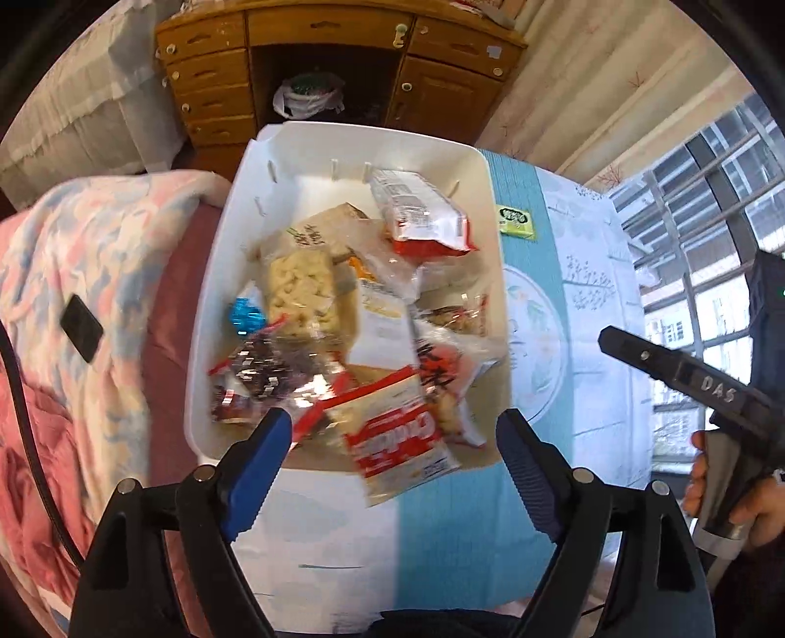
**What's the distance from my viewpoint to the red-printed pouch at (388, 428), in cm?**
18 cm

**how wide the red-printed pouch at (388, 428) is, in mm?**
58 mm

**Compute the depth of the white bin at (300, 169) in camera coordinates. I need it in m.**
0.30 m

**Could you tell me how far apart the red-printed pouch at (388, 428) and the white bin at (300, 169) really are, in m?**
0.29 m

